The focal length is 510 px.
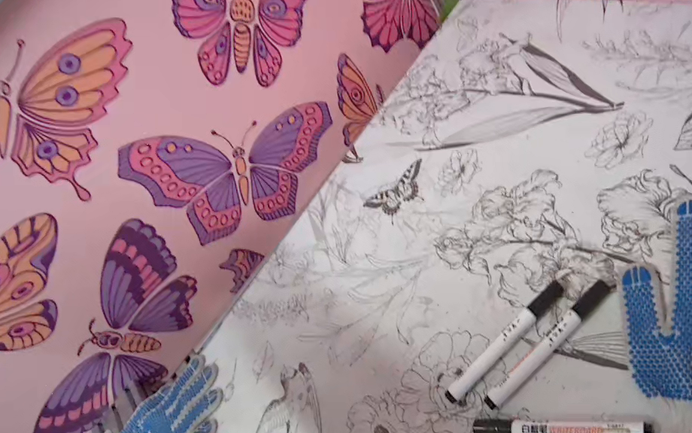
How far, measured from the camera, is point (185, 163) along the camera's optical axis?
71.5 centimetres

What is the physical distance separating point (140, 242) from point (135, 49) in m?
0.223

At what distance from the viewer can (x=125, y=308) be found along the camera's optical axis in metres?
0.727

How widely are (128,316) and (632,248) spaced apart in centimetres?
63.9

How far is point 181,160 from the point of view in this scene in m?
0.714

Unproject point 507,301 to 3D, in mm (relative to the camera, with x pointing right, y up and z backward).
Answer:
(152, -75, -456)

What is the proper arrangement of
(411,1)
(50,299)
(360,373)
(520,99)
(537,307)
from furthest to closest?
(411,1), (50,299), (520,99), (360,373), (537,307)

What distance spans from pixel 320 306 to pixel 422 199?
0.170 m

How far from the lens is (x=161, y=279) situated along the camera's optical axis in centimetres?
74.1

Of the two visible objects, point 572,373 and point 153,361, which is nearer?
point 572,373

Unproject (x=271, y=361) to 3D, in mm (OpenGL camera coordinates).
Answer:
(-87, -164, -609)

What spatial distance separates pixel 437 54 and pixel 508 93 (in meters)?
0.163

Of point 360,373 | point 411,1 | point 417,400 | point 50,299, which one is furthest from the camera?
point 411,1

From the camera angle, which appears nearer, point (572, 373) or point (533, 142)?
point (572, 373)

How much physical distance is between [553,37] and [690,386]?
1.404 ft

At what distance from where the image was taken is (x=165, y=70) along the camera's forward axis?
0.677 m

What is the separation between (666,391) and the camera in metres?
0.327

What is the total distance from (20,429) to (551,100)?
0.772 m

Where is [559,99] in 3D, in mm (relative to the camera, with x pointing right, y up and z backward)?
(236, 118, -553)

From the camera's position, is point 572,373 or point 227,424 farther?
point 227,424

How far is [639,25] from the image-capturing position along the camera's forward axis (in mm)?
540

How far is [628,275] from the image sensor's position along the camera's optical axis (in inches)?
15.45

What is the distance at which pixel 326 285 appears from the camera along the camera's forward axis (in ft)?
2.037
